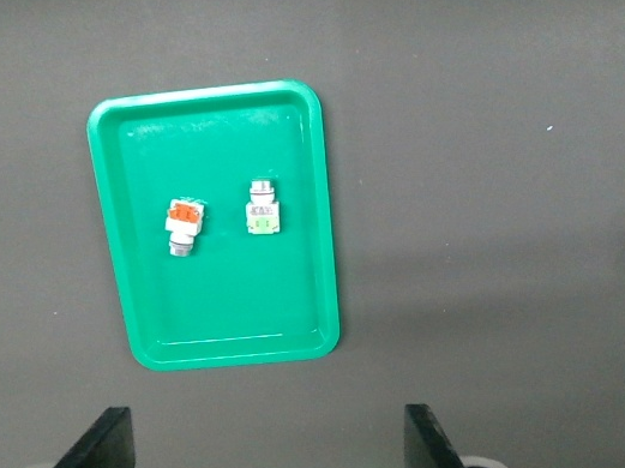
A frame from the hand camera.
Depth check: is point (167, 85) in front of point (425, 426) from the camera's point of view? No.
How far is point (167, 85) to point (286, 177) (mm)? 171mm.
If I'm looking through this camera, how far away is point (290, 65) (mm)? 537mm.
From the camera, how far is point (104, 124) (mm)? 524mm.
